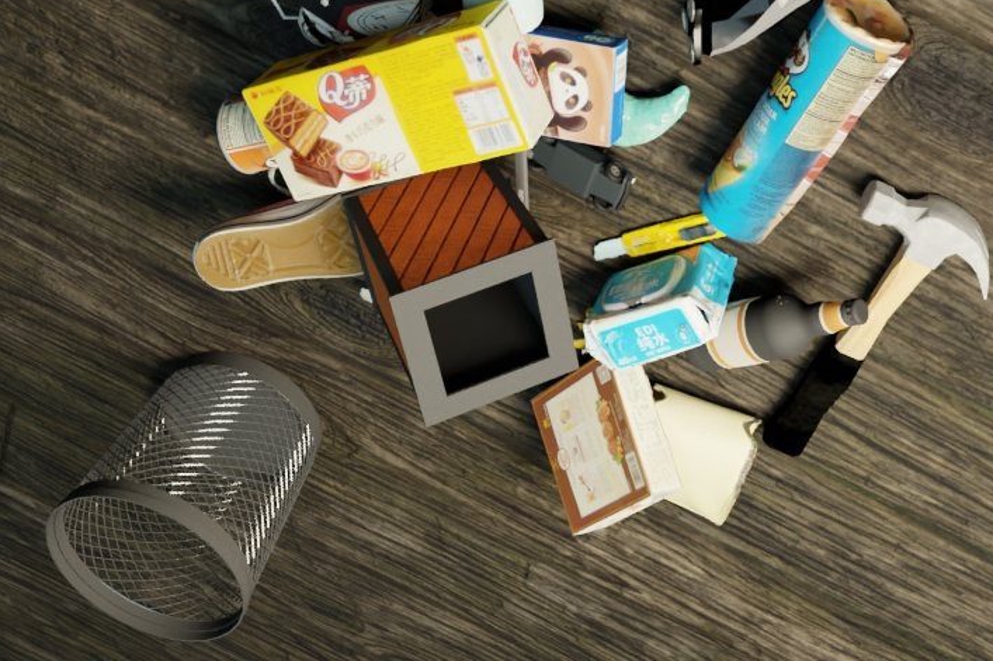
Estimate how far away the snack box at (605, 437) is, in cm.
124.8
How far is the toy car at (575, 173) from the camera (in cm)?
114.0
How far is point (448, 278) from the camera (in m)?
1.058
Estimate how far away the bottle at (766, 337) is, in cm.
114.7
